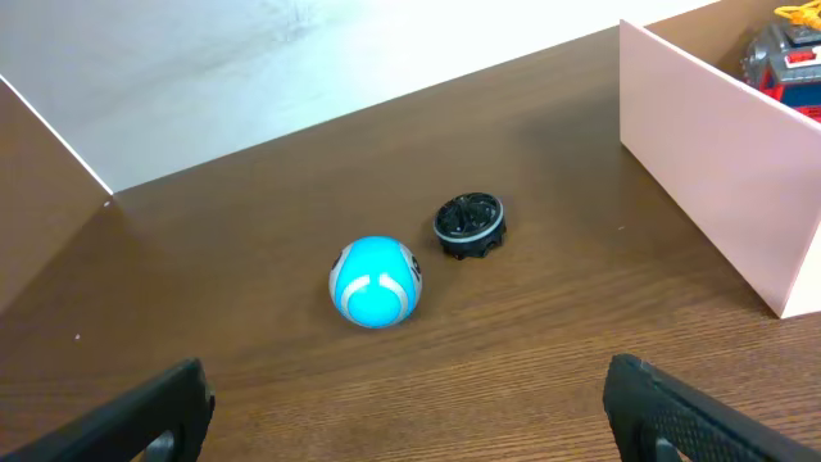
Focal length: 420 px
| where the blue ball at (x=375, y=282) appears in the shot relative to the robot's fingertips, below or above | above |
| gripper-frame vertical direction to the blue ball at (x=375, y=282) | down |
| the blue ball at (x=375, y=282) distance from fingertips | 156 mm |
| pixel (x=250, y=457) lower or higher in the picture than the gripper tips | lower |
